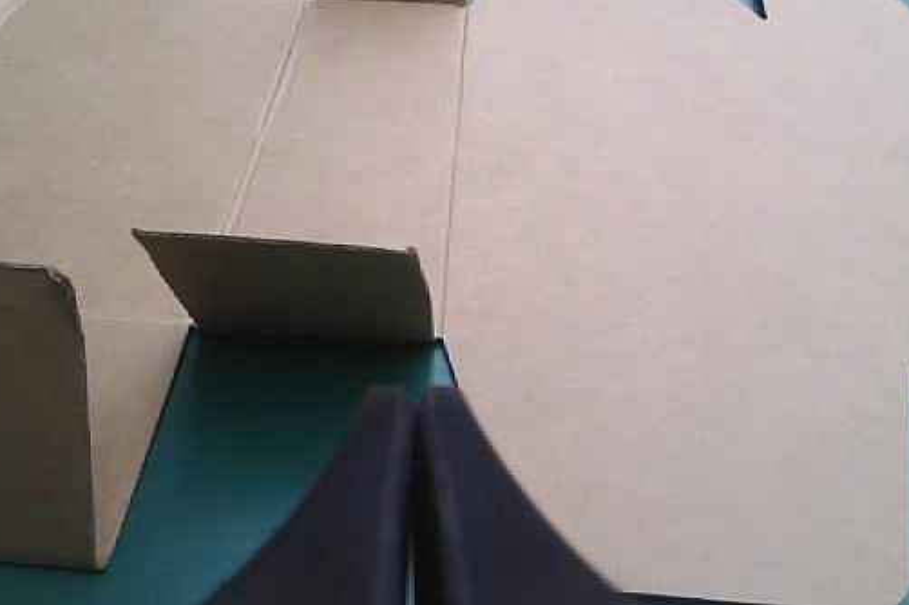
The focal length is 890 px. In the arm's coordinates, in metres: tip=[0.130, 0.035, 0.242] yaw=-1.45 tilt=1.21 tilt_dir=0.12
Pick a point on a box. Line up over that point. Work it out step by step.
Box: at (641, 183)
Going straight down, the gripper lands: below the picture
Error right in the picture ≈ 0.114 m
Error up in the picture ≈ 0.262 m
Picture right, in the arm's axes = (cos(yaw), sin(yaw)) = (cos(-1.45), sin(-1.45)) = (0.121, -0.993)
Picture up, in the arm's axes = (-sin(yaw), cos(yaw)) = (0.993, 0.121)
Move = error right × picture right + error up × picture up = 0.114 × (0.121, -0.993) + 0.262 × (0.993, 0.121) = (0.274, -0.081) m
Goal = tip + move = (0.130, 0.035) + (0.274, -0.081) = (0.404, -0.046) m
Distance to move = √(0.274² + (-0.081)²) = 0.286 m
Lined up to begin with (within 0.02 m)? 0.286 ≥ 0.02, so no
